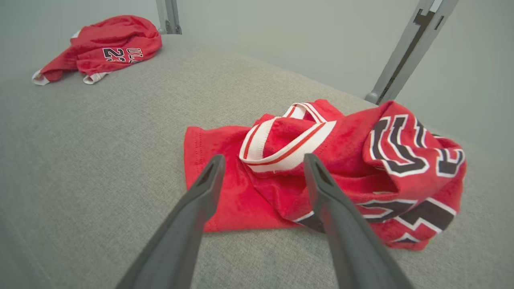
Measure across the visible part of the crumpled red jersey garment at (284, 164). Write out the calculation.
Actual span ≈ 22.0 cm
Edges: (184, 156), (463, 181)
Span in the image = √((463 − 184)² + (181 − 156)²) = 280 px
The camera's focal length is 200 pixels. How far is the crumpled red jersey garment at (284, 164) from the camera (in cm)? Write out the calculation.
Distance from the camera = focal length × actual span ÷ span in the image = 200 × 22.0 ÷ 280 = 15.7 cm
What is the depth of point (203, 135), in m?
0.21
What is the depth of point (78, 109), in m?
0.27
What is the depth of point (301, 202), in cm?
16.3
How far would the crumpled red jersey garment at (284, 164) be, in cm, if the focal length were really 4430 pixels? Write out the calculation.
Distance from the camera = focal length × actual span ÷ span in the image = 4430 × 22.0 ÷ 280 = 348.1 cm
